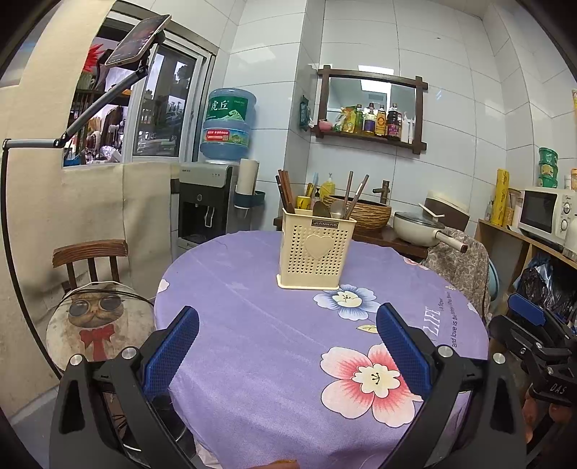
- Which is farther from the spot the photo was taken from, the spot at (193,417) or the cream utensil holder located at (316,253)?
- the cream utensil holder located at (316,253)
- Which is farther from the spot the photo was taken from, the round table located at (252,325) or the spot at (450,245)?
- the spot at (450,245)
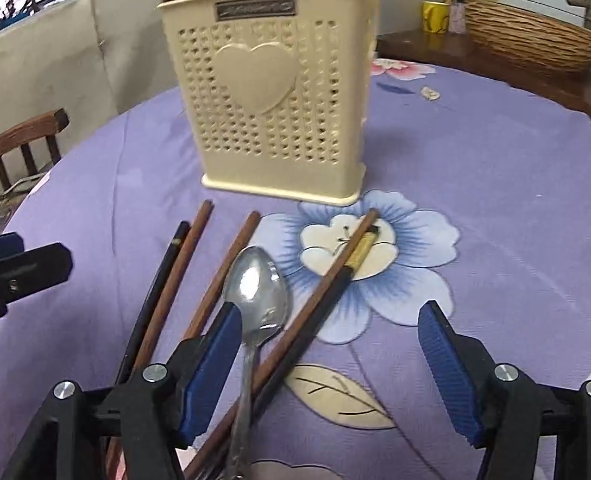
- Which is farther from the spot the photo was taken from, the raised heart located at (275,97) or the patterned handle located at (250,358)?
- the raised heart
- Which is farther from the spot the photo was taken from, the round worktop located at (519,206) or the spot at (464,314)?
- the round worktop located at (519,206)
